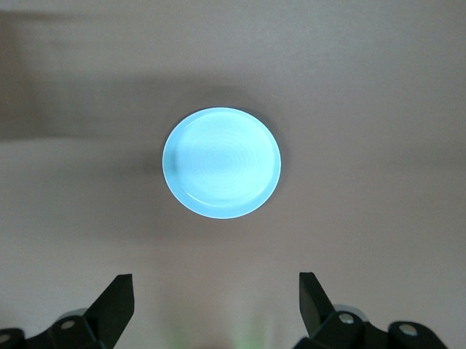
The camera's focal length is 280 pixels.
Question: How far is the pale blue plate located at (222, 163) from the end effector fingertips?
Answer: 12 in

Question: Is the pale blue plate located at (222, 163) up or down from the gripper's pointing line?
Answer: up

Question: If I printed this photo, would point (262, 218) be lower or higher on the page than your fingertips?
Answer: higher

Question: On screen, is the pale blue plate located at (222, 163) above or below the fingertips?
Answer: above

